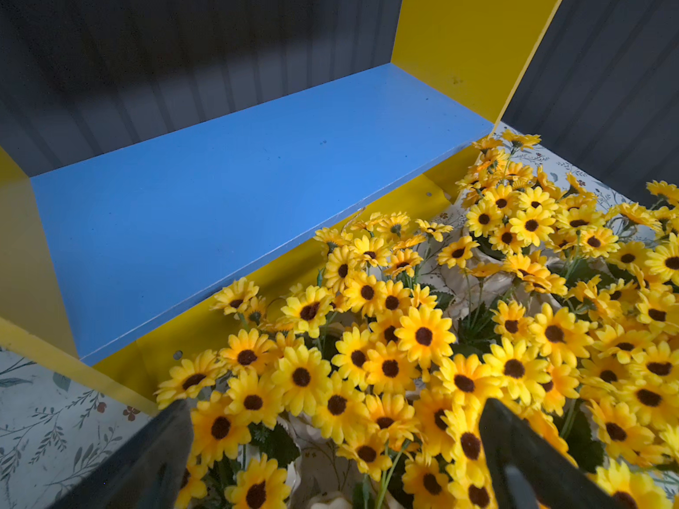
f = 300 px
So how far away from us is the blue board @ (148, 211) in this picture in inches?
Estimated at 10.5 inches.
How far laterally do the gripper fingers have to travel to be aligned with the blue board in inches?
About 6.6 inches left.
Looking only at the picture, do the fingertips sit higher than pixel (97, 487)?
Yes.
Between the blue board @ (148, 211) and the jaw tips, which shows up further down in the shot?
In the shot, the jaw tips appear further down.
